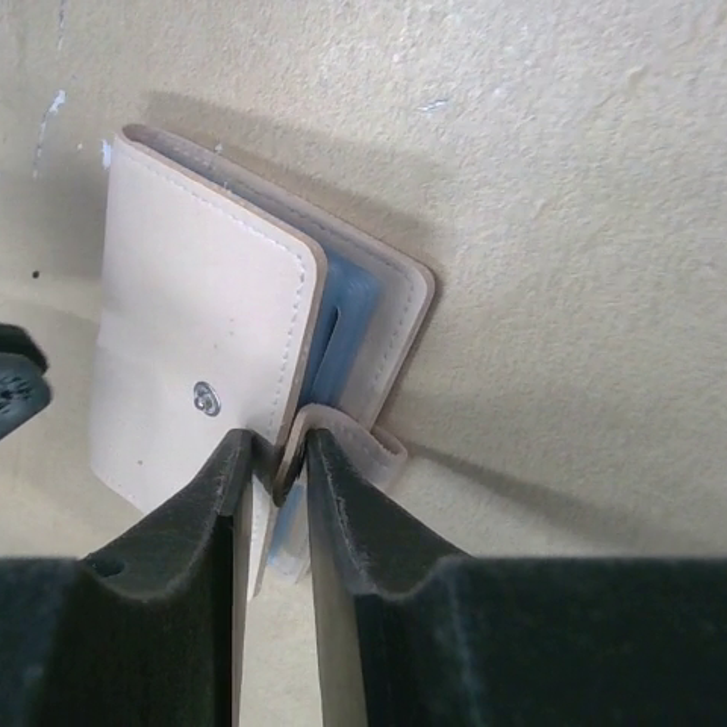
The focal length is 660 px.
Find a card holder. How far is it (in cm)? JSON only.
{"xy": [262, 309], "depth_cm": 13.5}
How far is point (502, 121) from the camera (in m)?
0.12
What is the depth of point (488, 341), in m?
0.13
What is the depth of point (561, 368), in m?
0.12
